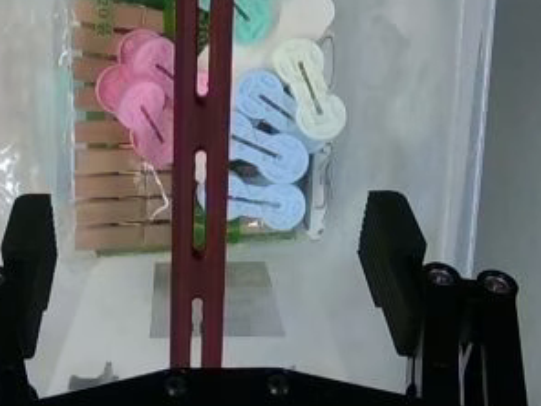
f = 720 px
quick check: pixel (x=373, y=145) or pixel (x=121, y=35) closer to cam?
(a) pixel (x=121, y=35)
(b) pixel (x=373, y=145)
a
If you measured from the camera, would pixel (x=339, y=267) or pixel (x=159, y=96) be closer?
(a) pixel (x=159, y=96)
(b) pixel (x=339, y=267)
a
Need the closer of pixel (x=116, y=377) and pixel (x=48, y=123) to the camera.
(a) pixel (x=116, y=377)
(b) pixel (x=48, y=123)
a
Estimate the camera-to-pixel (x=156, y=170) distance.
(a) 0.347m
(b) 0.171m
a
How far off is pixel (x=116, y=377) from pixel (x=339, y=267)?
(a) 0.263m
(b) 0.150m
b
